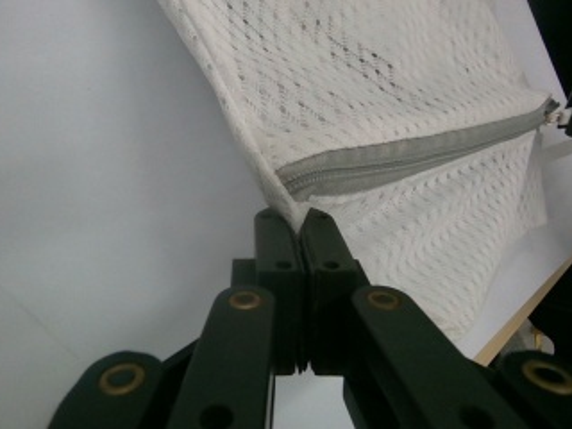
<question>Identify whichever of the spot at column 324, row 294 and the spot at column 92, row 111 lies farther from the camera.</question>
<answer>the spot at column 92, row 111</answer>
<question>Where along the depth axis is the spot at column 20, row 84, counting from the camera?</question>
<answer>0.125 metres</answer>
<question>Find the depth of the spot at column 349, row 304.</question>
<answer>0.075 metres</answer>
<question>What depth would a depth sensor at the camera report for the spot at column 106, row 311?</question>
<answer>0.129 metres</answer>
<question>From this vantage point, how far off is the spot at column 392, row 177?</question>
<answer>0.204 metres</answer>
